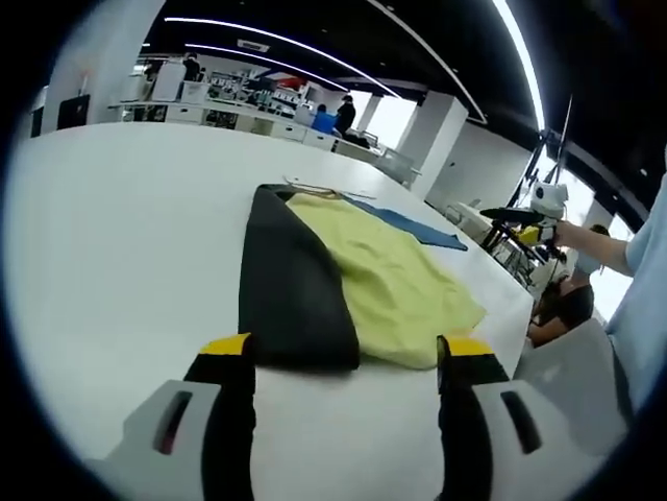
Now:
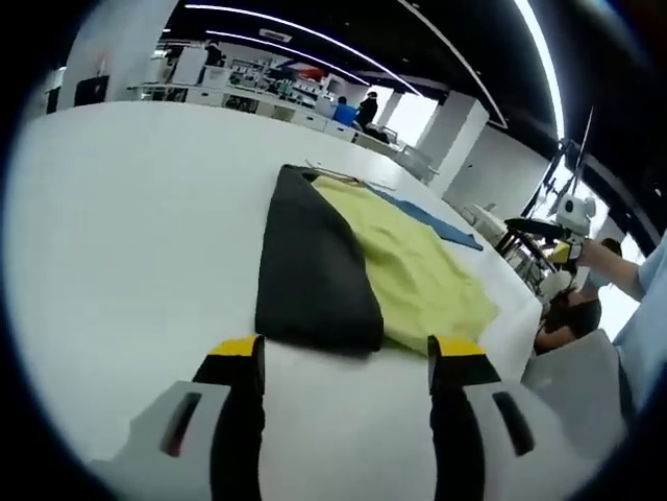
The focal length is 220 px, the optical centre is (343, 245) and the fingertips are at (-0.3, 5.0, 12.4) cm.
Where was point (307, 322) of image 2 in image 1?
[284, 346]
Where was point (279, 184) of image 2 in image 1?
[255, 206]
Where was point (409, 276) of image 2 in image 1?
[387, 290]
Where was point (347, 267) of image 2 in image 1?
[323, 288]
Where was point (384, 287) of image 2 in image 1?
[361, 304]
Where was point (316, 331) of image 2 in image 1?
[295, 352]
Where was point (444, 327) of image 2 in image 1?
[426, 337]
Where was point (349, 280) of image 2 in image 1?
[325, 301]
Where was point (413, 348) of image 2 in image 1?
[395, 361]
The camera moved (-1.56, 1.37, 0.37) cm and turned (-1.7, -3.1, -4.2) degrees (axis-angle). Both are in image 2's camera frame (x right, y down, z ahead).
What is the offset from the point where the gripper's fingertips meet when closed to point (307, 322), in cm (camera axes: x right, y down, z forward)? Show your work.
In image 1: (284, 346)
Lens distortion: too large to triangulate
Depth ≈ 15.2 cm
Right of the camera ≈ -2.7 cm
Down from the camera ≈ 5.6 cm
Offset = (right, down, depth) - fingertips = (-2.7, 5.6, 15.2) - (-0.3, 5.0, 12.4) = (-2.4, 0.6, 2.8) cm
Would closing now pinch that exact spot? no
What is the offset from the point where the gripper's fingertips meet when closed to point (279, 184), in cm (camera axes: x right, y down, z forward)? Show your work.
In image 1: (255, 206)
Lens distortion: small
Corrected for the turn = (255, 206) rotated by (1.7, 3.1, 4.2) degrees = (271, 194)
Parallax in y = 194 - 184 = 10 px
Pixels from centre = 194 - 245 = -51 px
Depth = (focal length × move down - pixels from centre × move ahead) / parallax = (220 × 1.37 - (-51) × 0.37) / 10 = (301.4 - (-18.87)) / 10 = 320.27 / 10 = 32.0 cm
Right of the camera ≈ -9.8 cm
Down from the camera ≈ -9.5 cm
Offset = (right, down, depth) - fingertips = (-9.8, -9.5, 32.0) - (-0.3, 5.0, 12.4) = (-9.5, -14.5, 19.6) cm
Would closing now pinch that exact spot? no
